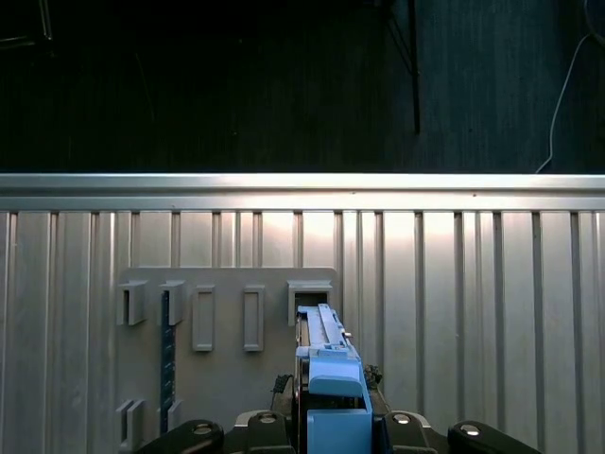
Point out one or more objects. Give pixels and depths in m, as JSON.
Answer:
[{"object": "disk", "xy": [326, 355], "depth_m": 0.141}]

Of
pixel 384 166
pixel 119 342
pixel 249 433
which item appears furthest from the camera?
pixel 384 166

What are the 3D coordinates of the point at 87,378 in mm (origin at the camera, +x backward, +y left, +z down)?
(-351, 204, 140)

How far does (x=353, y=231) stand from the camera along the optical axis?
1.197 ft

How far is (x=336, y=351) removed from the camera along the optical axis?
0.147 metres

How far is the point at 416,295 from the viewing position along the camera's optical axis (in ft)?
1.198

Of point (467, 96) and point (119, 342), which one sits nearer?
point (119, 342)

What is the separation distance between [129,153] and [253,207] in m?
0.910

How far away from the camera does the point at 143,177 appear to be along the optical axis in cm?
35.9

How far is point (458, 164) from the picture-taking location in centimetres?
111.7

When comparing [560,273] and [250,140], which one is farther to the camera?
[250,140]

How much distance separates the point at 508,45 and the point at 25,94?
149.0cm

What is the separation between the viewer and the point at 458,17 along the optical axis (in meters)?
1.145

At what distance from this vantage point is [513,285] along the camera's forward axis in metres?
0.365

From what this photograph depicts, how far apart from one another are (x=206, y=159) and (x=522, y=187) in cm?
91.3

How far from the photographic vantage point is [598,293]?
36.6cm

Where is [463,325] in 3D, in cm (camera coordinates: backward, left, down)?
(-36.2, -15.7, 9.2)

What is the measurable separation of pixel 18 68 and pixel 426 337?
138.9 cm
